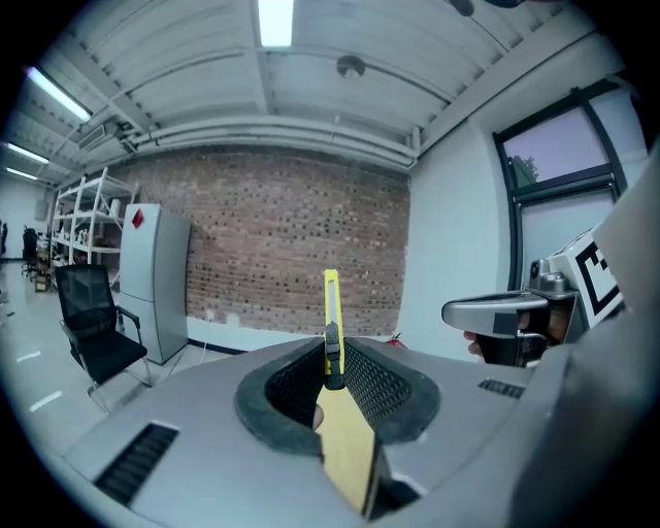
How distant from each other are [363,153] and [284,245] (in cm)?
139.1

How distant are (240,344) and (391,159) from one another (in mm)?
2788

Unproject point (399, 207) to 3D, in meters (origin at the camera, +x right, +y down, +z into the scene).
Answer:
(0.867, -0.698, 1.855)

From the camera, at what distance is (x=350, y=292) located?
1753mm

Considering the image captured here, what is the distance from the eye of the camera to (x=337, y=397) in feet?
1.451

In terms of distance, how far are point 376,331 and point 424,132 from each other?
2.492 metres

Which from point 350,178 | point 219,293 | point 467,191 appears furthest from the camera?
point 350,178

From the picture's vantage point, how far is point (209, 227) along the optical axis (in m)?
1.449

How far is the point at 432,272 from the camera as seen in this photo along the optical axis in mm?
1417

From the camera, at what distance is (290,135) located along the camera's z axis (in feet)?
4.376

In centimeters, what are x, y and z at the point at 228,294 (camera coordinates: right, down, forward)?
(-113.5, 35.7, 150.7)

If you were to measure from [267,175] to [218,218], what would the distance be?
728mm

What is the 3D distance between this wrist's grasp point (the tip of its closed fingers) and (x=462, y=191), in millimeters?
1646

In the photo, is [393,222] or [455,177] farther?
[393,222]

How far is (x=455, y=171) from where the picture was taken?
113.0 centimetres

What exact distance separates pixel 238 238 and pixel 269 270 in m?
0.487

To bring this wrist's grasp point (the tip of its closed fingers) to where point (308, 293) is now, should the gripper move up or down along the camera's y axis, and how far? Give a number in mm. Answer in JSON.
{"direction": "down", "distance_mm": 292}

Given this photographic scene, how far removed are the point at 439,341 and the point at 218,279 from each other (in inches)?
91.34

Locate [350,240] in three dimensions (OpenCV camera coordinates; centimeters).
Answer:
(20.3, -24.0, 174.5)

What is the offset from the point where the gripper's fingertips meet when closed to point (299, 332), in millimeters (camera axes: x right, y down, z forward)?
(-377, 749, 1547)

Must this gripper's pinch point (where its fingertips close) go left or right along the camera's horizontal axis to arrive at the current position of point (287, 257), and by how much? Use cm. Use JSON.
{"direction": "left", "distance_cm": 48.7}

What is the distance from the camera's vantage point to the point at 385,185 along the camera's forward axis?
181.7 centimetres

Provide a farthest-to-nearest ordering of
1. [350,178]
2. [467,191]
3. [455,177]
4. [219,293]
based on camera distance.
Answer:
[350,178]
[219,293]
[455,177]
[467,191]

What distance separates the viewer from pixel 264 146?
1.534 m

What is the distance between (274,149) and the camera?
1560 millimetres

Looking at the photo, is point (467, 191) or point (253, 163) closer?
point (467, 191)

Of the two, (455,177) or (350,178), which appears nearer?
(455,177)
